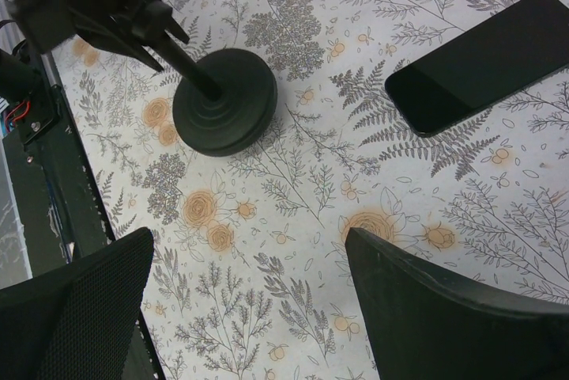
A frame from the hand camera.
Q: What's the distance from my viewpoint to the phone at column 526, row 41? Roughly is fine. Answer in a sentence.
A: In camera coordinates, the phone has a depth of 28cm.
Q: For alignment with the phone, is a left correction of the hand required? Write 1 for yes and 0 for no.
A: 0
